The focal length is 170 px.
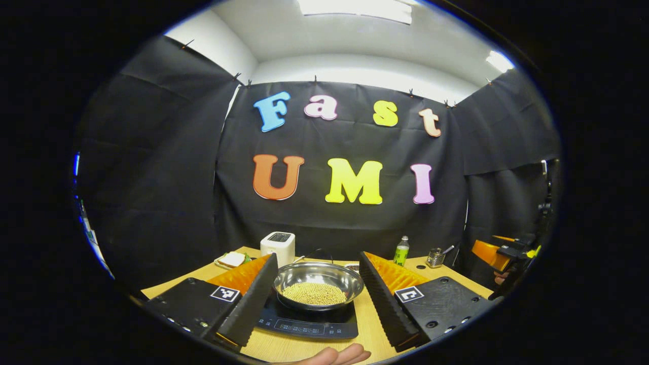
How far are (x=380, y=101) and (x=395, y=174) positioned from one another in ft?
2.058

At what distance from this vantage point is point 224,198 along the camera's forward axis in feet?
2.993

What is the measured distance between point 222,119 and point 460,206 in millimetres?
1891

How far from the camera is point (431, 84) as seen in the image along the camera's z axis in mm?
1173

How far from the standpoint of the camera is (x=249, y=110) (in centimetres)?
101.0

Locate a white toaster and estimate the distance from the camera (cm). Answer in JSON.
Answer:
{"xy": [278, 246], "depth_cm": 58.8}

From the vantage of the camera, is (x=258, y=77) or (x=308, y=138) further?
(x=258, y=77)

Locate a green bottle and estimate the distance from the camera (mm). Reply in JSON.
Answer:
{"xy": [402, 251], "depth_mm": 619}

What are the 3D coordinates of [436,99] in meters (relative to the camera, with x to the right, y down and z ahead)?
(1.116, -0.957, 1.075)

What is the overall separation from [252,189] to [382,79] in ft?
5.255

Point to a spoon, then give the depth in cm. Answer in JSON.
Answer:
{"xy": [448, 250], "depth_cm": 57.6}

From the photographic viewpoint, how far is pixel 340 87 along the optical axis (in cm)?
103.0

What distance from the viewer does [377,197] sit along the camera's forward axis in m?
0.933

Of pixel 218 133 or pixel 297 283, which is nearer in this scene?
pixel 297 283

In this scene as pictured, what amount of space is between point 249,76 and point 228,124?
863mm

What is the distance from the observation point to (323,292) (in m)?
0.421

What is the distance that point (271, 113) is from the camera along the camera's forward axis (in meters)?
1.001

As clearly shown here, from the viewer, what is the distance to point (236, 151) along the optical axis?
0.960m

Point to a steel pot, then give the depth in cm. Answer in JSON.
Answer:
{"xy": [349, 285], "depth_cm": 43.6}

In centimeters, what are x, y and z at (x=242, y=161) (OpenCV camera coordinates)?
(-51.9, -17.8, 95.4)

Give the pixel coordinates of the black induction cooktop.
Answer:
(304, 325)
